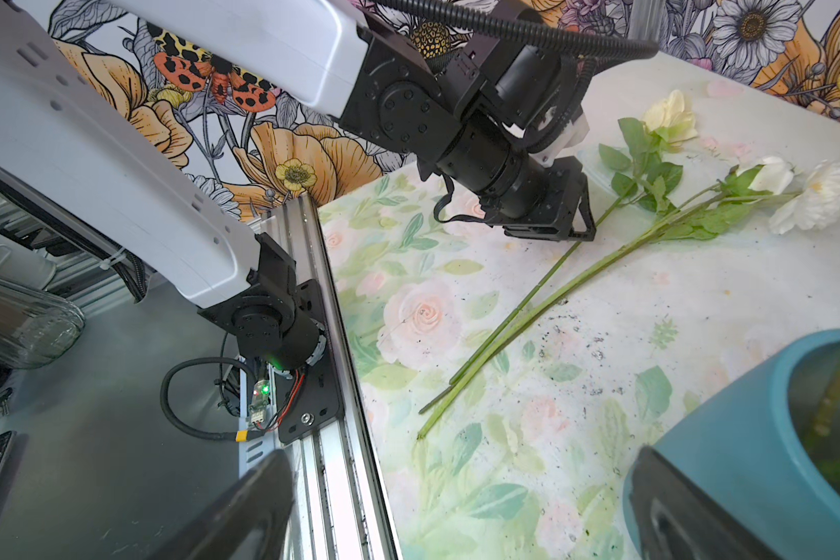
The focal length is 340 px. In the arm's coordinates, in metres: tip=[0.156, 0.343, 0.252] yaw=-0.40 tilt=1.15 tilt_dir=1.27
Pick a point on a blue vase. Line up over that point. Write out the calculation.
Blue vase: at (735, 448)
Going straight down, the gripper lands at: (521, 532)
Offset right in the image ~ 0.095 m
Offset up in the image ~ 0.011 m
Image right, in the arm's axes = (cos(yaw), sin(yaw)) = (cos(-0.40), sin(-0.40)) = (0.921, -0.389)
Image up, in the arm's axes = (-sin(yaw), cos(yaw)) = (0.389, 0.921)
Move = offset right * image right + offset up * image up = 0.095 * (0.921, -0.389) + 0.011 * (0.389, 0.921) = (0.092, -0.027) m
Goal = tip + move = (0.156, 0.343) + (0.092, -0.027) = (0.248, 0.316) m
Distance to move = sqrt(0.092**2 + (-0.027)**2) = 0.096 m
Lined up already (within 0.02 m)? 0.096 >= 0.02, so no
